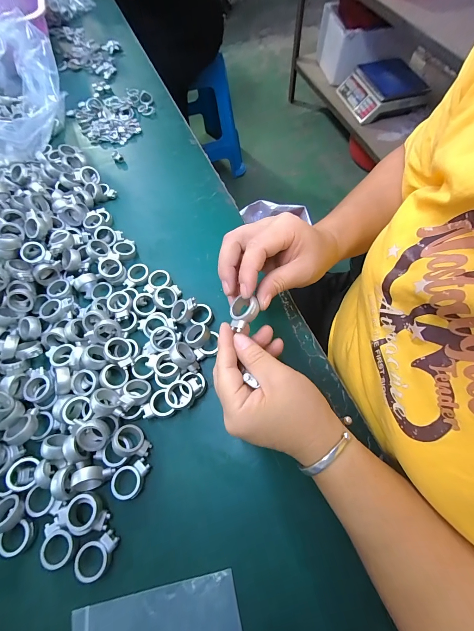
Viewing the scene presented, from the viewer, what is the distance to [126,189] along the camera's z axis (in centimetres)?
40.4

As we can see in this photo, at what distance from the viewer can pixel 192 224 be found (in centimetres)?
37.4

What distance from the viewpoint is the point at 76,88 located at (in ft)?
1.849

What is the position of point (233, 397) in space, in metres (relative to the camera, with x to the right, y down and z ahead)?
(-0.002, 0.060, 0.202)

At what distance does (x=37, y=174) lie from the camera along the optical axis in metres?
0.391

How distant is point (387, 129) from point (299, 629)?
5.055 ft

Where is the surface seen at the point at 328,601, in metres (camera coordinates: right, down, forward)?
(0.068, 0.214, 0.208)

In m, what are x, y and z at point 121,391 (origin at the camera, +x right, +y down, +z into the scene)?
(-0.113, 0.074, 0.272)

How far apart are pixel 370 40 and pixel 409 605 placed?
5.610 ft

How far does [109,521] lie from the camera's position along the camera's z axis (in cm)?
23.4

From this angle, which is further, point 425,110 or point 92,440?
point 425,110

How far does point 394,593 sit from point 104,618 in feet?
0.679

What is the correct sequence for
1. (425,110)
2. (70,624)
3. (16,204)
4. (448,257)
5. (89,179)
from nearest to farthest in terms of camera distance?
(448,257) < (70,624) < (16,204) < (89,179) < (425,110)

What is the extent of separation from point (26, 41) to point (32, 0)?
33.9 cm

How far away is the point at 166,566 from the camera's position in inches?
8.64

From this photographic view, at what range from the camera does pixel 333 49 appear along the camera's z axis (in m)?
1.217

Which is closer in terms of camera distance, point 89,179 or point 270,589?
point 270,589

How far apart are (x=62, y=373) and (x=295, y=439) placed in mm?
223

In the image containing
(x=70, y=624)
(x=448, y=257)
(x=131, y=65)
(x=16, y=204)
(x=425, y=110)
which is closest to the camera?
(x=448, y=257)

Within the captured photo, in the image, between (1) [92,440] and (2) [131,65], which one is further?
(2) [131,65]

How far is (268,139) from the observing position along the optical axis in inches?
58.05

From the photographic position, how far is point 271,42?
1.759 metres

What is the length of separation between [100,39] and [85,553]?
864mm
